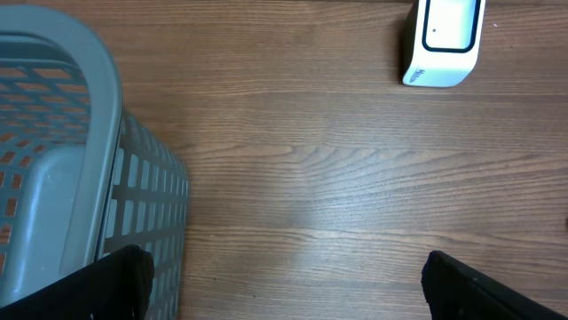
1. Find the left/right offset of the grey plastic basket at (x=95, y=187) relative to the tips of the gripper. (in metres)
Left 0.100 m
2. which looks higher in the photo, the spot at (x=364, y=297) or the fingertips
The fingertips
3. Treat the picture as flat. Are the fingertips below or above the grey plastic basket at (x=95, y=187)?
Below
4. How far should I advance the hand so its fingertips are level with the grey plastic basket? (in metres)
0.059 m
